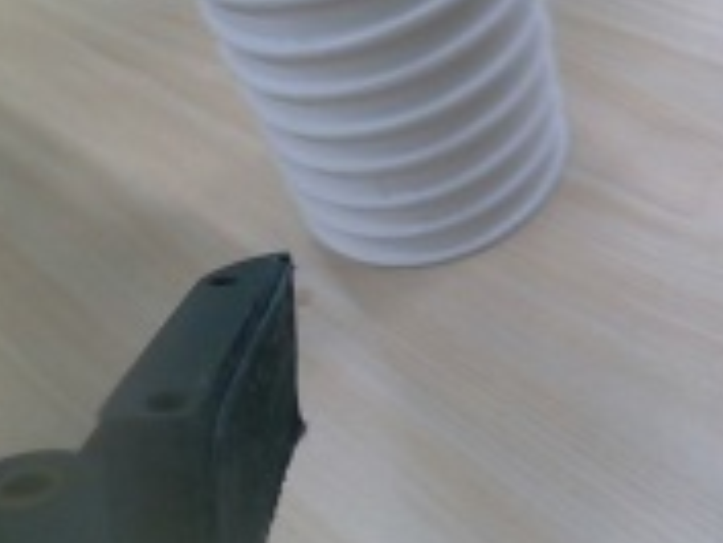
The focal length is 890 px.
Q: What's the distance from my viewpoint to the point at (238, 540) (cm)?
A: 8.0 cm
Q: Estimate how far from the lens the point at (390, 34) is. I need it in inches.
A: 7.8 in
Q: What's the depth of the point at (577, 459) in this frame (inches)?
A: 8.0 in
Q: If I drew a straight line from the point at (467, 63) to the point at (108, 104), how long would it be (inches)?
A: 7.6 in
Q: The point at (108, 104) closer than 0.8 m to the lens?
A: Yep
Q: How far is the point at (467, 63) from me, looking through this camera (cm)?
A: 21.3 cm
